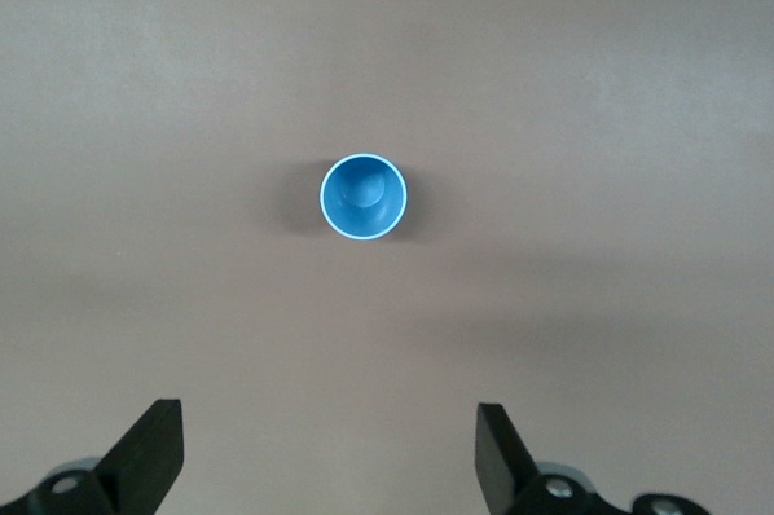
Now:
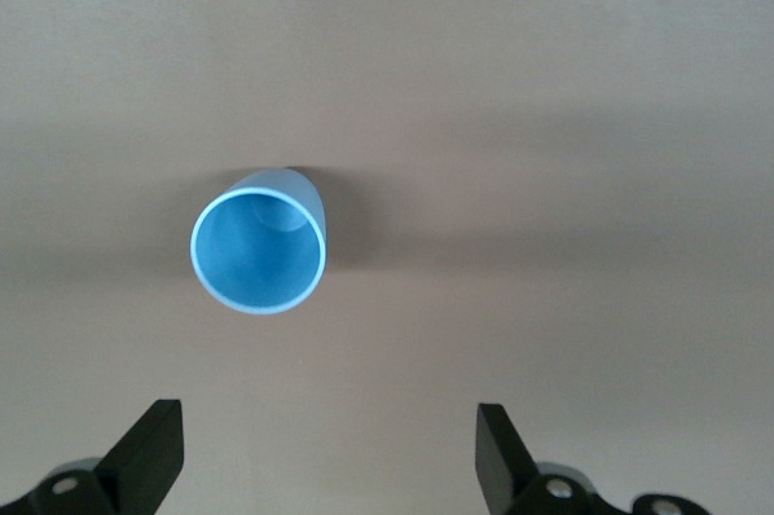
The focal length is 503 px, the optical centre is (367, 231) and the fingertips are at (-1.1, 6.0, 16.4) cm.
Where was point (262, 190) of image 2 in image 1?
[372, 156]
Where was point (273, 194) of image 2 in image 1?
[380, 159]
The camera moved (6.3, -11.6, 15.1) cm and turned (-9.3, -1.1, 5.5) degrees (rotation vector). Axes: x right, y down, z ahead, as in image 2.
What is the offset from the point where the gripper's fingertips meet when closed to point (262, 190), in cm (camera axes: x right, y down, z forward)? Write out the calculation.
In image 1: (372, 156)
Lens distortion: small
With the camera's turn undone = (372, 156) rotated by (9.3, 1.1, -5.5) degrees = (371, 69)
Parallax in y = 69 - 190 = -121 px
Pixels from centre = 69 - 231 = -162 px
Depth = (focal length * move down - pixels from centre * move ahead) / parallax = (503 * (-11.6) - (-162) * 15.1) / (-121) = (-5834.8 - (-2446.2)) / (-121) = -3388.6 / (-121) = 28.0 cm
Right of the camera = (x - centre x) * depth / focal length = (262 - 367) * 28.0 / 503 = -5.8 cm
Down from the camera = (y - centre y) * depth / focal length = (190 - 231) * 28.0 / 503 = -2.3 cm
From the fingertips = (right, down, depth) - fingertips = (-5.8, -2.3, 28.0) - (-1.1, 6.0, 16.4) = (-4.7, -8.3, 11.6) cm
Would the fingertips close on that exact spot? no
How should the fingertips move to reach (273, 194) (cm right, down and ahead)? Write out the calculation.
In image 1: (380, 159)
Lens distortion: small
With the camera's turn undone = (380, 159) rotated by (9.3, 1.1, -5.5) degrees = (379, 72)
Parallax in y = 72 - 194 = -122 px
Pixels from centre = 72 - 231 = -159 px
Depth = (focal length * move down - pixels from centre * move ahead) / parallax = (503 * (-11.6) - (-159) * 15.1) / (-122) = (-5834.8 - (-2400.9)) / (-122) = -3433.9 / (-122) = 28.1 cm
Right of the camera = (x - centre x) * depth / focal length = (273 - 367) * 28.1 / 503 = -5.3 cm
Down from the camera = (y - centre y) * depth / focal length = (194 - 231) * 28.1 / 503 = -2.1 cm
From the fingertips = (right, down, depth) - fingertips = (-5.3, -2.1, 28.1) - (-1.1, 6.0, 16.4) = (-4.2, -8.1, 11.7) cm
Would the fingertips close on that exact spot? no
